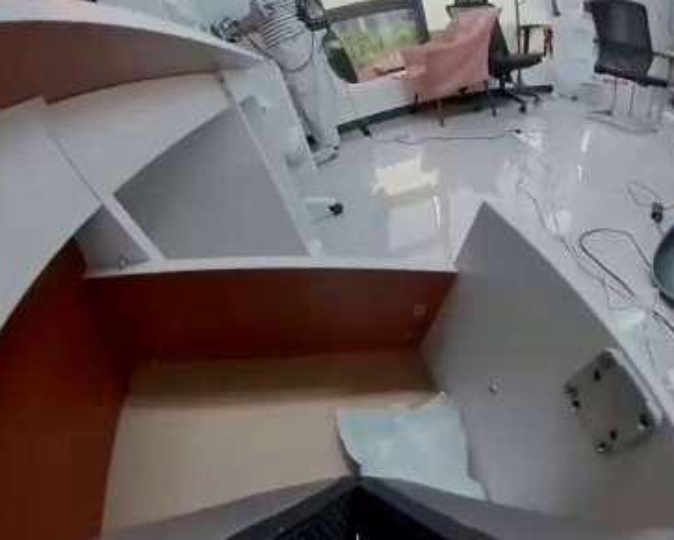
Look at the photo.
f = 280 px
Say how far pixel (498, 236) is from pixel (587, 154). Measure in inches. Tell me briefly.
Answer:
The actual distance between pixel (498, 236) and pixel (587, 154) is close to 78.3 inches.
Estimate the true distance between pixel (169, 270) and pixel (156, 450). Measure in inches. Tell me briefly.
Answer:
A straight line from pixel (169, 270) to pixel (156, 450) would be 5.3 inches long.
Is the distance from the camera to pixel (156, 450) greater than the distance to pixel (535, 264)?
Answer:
Yes.
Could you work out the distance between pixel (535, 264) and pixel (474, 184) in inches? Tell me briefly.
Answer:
The direct distance between pixel (535, 264) and pixel (474, 184) works out to 56.0 inches.
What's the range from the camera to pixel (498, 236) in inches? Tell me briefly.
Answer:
Relative to the camera, pixel (498, 236) sits at a depth of 6.8 inches.
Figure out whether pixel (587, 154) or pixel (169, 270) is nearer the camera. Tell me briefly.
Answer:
Between pixel (587, 154) and pixel (169, 270), the nearer to the camera turns out to be pixel (169, 270).
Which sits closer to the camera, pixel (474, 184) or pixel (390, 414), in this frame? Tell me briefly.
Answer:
Comparing pixel (474, 184) with pixel (390, 414), the nearer to the camera is pixel (390, 414).
